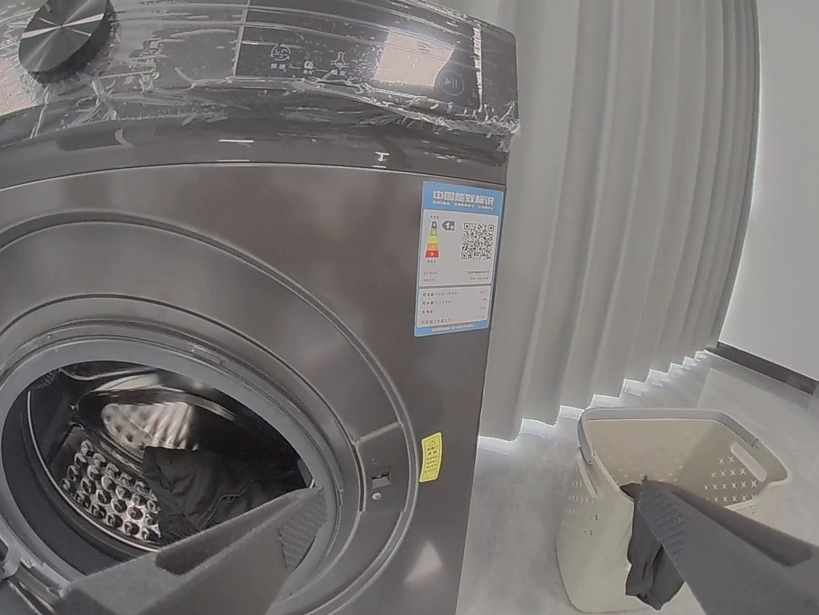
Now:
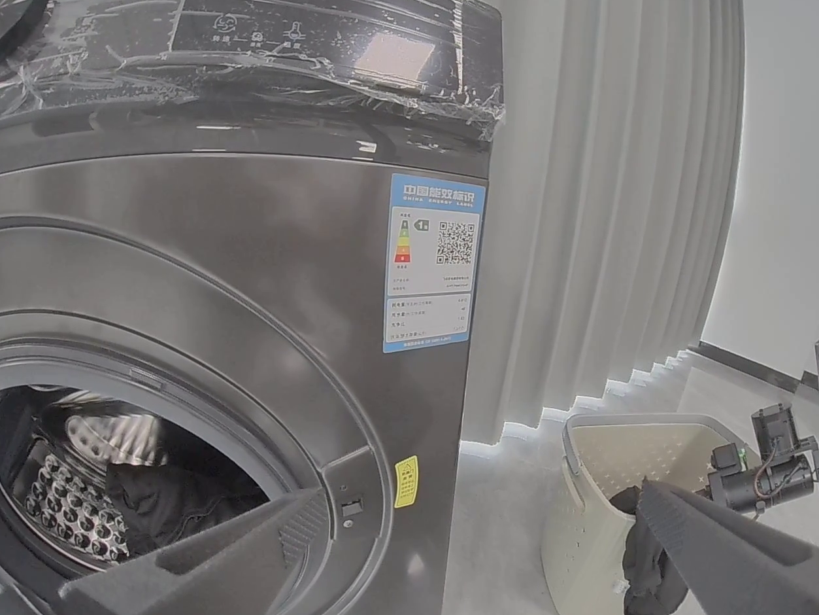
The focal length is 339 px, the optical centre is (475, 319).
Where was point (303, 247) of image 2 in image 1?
[348, 244]
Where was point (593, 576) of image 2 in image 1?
[605, 565]
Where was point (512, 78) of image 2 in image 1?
[527, 85]
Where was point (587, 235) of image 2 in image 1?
[604, 235]
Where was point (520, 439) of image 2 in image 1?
[538, 436]
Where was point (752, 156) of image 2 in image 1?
[769, 155]
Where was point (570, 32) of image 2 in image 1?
[583, 37]
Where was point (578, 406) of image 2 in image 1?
[594, 404]
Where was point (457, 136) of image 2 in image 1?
[478, 149]
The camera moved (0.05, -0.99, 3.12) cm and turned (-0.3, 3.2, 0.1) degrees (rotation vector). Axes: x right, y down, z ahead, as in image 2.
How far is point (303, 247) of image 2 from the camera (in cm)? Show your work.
Same point in image 1: (348, 244)
Lens distortion: too large to triangulate
Estimated depth ≈ 16.4 cm
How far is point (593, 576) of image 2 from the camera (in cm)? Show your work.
Same point in image 1: (605, 565)
Lens distortion: too large to triangulate
Estimated depth ≈ 44.8 cm
